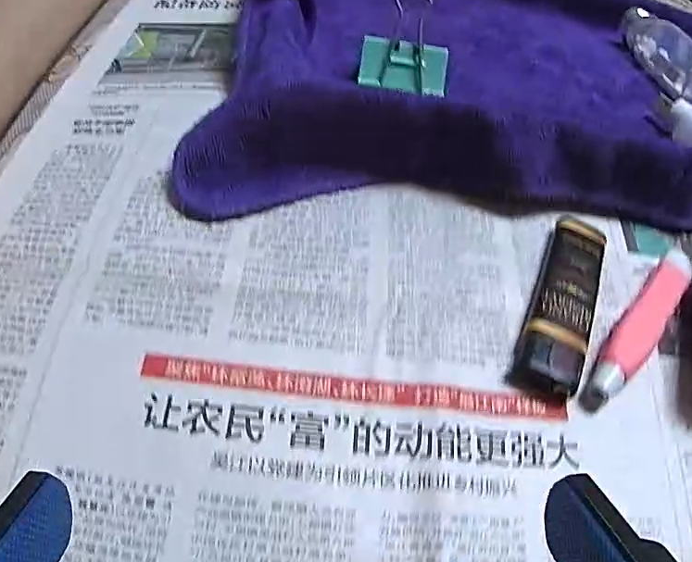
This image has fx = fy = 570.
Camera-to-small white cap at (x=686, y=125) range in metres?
0.264
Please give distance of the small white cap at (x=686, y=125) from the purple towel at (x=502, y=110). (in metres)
0.141
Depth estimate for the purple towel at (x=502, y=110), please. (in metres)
0.207
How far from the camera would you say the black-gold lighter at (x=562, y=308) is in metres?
0.186
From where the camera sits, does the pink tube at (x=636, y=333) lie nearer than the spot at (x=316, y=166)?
yep
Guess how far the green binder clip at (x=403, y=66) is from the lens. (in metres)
0.260
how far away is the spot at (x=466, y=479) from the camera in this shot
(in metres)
0.154
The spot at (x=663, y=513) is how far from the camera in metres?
0.152
